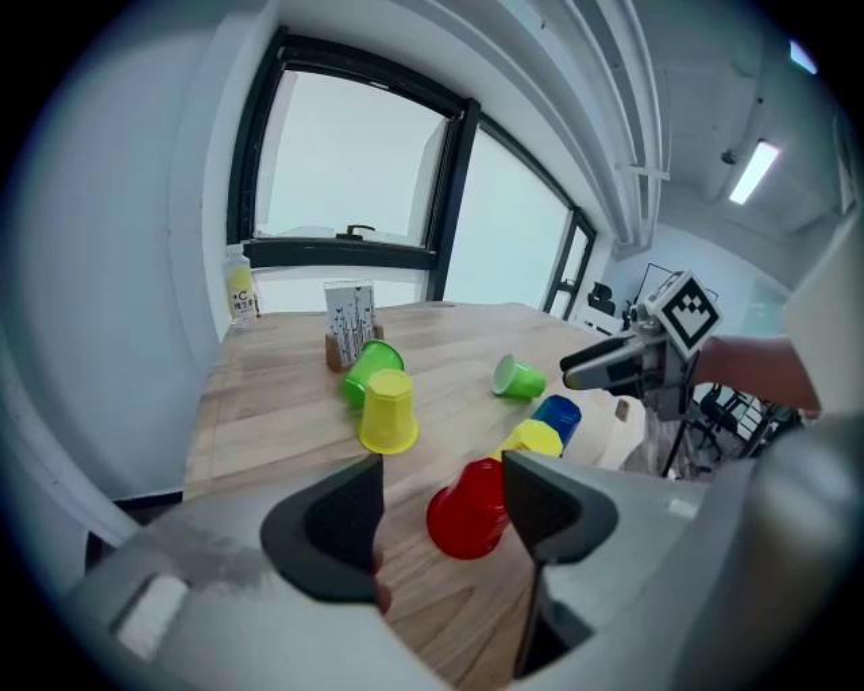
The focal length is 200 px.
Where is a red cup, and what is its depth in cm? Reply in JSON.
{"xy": [466, 517], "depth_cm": 11.7}
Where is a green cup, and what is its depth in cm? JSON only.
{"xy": [380, 356], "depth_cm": 27.8}
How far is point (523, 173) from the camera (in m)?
1.093
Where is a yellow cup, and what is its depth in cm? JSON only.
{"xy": [388, 425], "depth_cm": 20.2}
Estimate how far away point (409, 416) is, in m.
0.217
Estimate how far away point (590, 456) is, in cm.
24.2
